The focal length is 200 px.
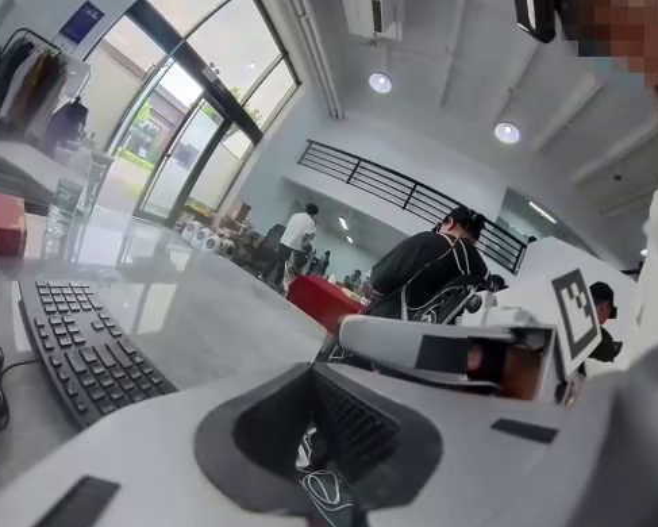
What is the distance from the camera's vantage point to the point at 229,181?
3982 millimetres

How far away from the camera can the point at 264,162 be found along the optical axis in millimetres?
4203

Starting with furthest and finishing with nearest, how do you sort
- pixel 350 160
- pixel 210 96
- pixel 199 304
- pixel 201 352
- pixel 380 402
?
pixel 350 160 > pixel 210 96 > pixel 199 304 > pixel 201 352 > pixel 380 402

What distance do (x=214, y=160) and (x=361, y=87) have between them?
4.51 m

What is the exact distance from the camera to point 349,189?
4.71m

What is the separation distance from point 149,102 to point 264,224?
12.506 ft

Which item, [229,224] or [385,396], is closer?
[385,396]

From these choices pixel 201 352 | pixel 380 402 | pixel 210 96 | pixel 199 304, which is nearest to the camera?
pixel 380 402

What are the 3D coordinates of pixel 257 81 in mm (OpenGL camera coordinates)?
(-1375, 3734, -3178)

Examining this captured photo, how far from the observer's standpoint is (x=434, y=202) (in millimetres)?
4456

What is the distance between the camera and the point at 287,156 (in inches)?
187.43

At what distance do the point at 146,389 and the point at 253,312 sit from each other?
1.376 ft

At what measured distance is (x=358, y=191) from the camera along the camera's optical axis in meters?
4.66

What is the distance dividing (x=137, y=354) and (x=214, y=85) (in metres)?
4.21

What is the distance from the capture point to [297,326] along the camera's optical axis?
67.5cm

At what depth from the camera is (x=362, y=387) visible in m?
0.09

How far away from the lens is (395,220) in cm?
440.5

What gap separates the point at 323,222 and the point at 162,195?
4590mm

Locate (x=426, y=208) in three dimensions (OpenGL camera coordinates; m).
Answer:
(2.265, 1.257, -4.475)

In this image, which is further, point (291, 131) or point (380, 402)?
point (291, 131)

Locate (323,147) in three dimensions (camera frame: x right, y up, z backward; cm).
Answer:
(-10.3, 315.6, -513.5)

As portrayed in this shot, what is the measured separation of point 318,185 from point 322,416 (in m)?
5.17

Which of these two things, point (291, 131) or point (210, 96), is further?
point (291, 131)
